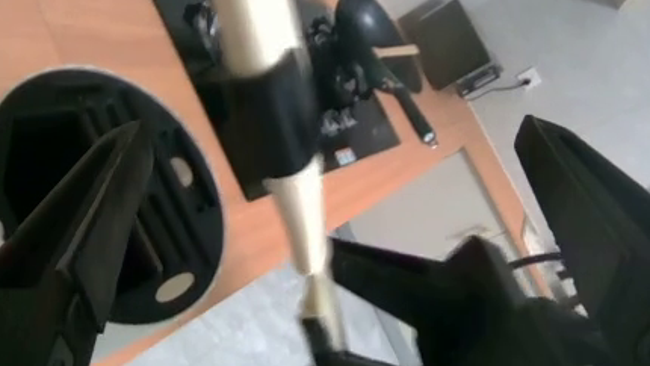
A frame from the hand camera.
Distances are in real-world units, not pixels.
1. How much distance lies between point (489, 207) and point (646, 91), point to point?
The estimated distance from point (646, 91) to point (489, 207) is 0.66 m.
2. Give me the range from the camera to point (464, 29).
In this image, the depth of point (464, 29) is roughly 1.59 m.
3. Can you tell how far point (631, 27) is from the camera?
Point (631, 27) appears at a camera distance of 1.67 m.
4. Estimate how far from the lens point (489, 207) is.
From where the picture was taken, point (489, 207) is about 1.77 m away.
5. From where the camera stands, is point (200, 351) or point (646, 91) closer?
In the comparison between point (200, 351) and point (646, 91), the closer to the camera is point (200, 351).
